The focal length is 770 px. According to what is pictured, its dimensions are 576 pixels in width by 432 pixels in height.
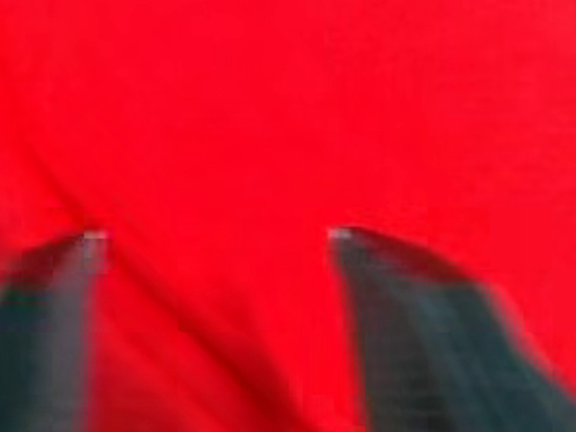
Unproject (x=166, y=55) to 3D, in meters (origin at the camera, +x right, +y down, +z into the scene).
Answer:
(-0.027, -0.036, 0.171)

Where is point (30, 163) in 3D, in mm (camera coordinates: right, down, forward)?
(-52, -11, 152)

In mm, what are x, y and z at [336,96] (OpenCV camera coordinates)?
(10, -26, 168)

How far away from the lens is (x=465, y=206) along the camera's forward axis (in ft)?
0.514

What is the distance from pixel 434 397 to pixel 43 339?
0.117ft

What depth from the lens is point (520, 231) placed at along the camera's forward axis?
154mm

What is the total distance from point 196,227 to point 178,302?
0.053 feet

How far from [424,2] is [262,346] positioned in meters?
0.093

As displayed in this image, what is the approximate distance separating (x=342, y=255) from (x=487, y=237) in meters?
0.060

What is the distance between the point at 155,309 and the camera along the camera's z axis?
0.461ft

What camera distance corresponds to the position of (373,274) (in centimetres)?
8.8

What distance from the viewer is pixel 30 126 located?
15.7 cm

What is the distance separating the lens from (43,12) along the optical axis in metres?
0.173

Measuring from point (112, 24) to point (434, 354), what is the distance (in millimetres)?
129

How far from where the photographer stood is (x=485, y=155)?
163 millimetres

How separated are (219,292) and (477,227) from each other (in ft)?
0.169

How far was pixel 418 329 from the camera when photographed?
0.244 feet

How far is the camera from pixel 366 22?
0.179m

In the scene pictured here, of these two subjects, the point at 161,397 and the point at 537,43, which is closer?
the point at 161,397
